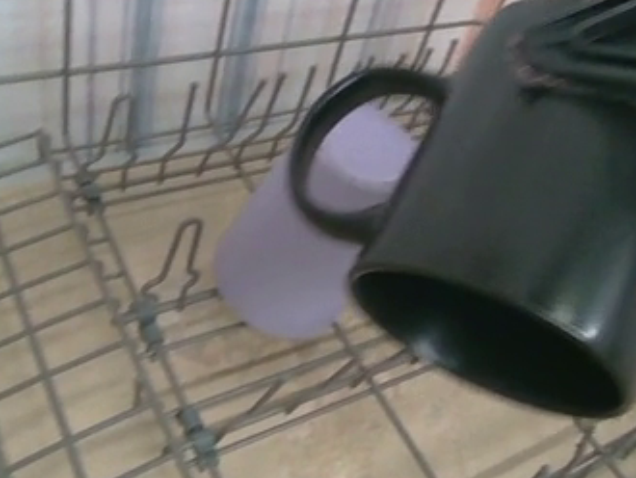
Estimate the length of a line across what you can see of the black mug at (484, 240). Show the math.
True size ≈ 9.4 cm
Edge pixels: (391, 332), (622, 105)
Apparent size = √((622 − 391)² + (332 − 105)²) = 324 px
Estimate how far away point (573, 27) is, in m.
0.20
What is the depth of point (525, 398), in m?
0.23
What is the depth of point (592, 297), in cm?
17.8
